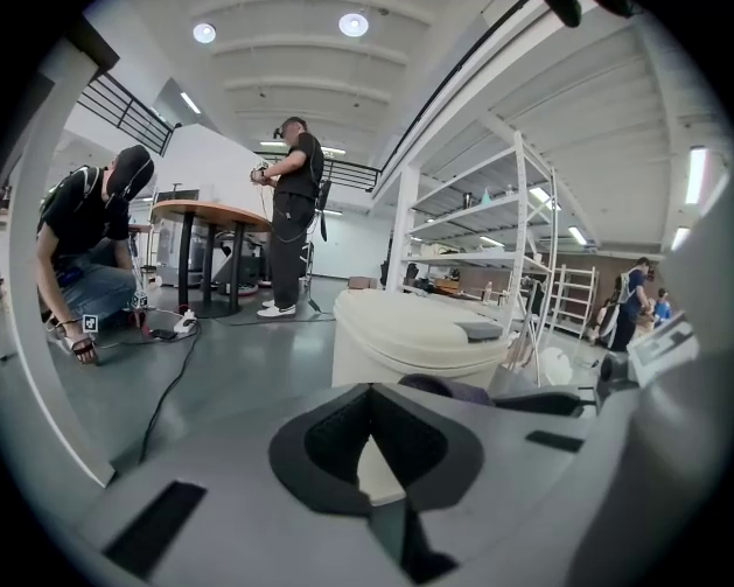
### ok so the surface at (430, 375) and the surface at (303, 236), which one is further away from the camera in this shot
The surface at (303, 236)

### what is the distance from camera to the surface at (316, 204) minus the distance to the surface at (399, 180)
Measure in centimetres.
-179 cm

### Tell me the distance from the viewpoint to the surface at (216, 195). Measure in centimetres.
262 cm

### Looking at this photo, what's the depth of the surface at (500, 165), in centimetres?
108 cm

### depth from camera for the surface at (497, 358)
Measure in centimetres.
17 cm

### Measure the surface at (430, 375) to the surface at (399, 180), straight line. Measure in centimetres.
382 cm

